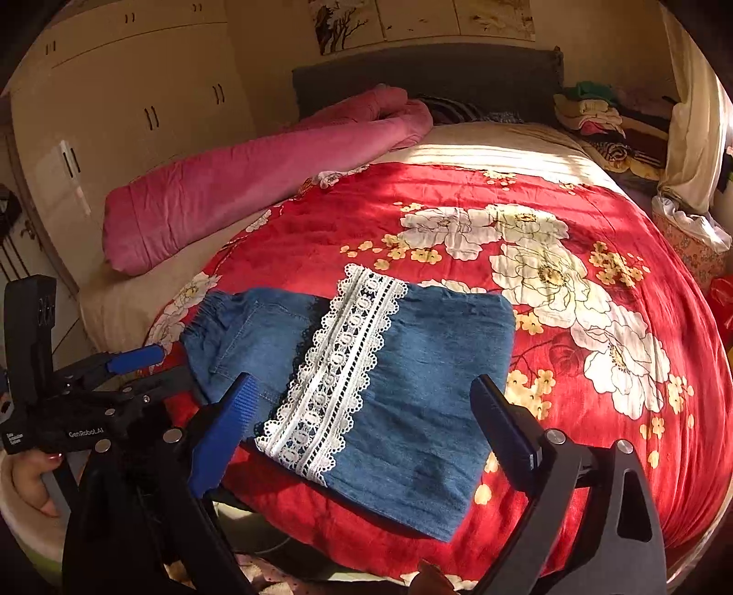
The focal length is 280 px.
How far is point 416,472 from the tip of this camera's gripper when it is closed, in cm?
10.9

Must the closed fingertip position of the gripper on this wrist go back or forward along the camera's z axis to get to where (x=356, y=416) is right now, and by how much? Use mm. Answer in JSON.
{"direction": "forward", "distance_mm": 89}

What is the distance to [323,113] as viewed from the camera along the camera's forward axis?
130.8cm

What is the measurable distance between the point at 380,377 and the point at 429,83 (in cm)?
210.4

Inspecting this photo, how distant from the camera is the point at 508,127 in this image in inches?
46.53

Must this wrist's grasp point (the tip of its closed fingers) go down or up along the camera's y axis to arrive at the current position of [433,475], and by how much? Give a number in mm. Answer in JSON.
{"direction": "down", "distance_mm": 89}

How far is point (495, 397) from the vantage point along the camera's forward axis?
94 mm

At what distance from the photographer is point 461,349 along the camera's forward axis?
0.24m

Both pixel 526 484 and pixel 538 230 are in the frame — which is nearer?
pixel 526 484

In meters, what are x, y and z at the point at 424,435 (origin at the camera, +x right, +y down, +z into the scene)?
(0.046, 0.103, 0.193)

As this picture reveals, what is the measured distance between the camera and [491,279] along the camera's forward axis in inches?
12.75

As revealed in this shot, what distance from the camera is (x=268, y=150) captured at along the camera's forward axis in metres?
0.67

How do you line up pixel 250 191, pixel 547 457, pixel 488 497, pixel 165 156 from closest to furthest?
1. pixel 547 457
2. pixel 488 497
3. pixel 250 191
4. pixel 165 156

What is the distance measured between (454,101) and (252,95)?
2111mm

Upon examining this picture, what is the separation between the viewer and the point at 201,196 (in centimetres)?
59.6

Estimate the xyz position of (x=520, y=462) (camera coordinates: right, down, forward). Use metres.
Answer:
(0.049, 0.051, 0.068)

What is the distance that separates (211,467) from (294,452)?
0.14 metres

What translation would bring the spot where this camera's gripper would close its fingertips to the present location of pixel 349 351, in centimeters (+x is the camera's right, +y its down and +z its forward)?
(-1.4, 0.8, 11.6)

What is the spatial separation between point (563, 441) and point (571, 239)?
0.43 metres

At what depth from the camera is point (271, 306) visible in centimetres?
30.7

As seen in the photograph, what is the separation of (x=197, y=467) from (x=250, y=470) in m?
0.21

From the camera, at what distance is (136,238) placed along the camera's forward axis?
0.52m

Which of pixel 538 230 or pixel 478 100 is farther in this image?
pixel 478 100

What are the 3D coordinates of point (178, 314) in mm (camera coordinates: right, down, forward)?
(-303, 21, 388)

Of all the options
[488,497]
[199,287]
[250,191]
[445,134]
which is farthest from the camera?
[445,134]

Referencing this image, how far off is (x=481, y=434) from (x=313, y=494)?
0.15m

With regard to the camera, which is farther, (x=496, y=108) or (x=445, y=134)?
(x=496, y=108)
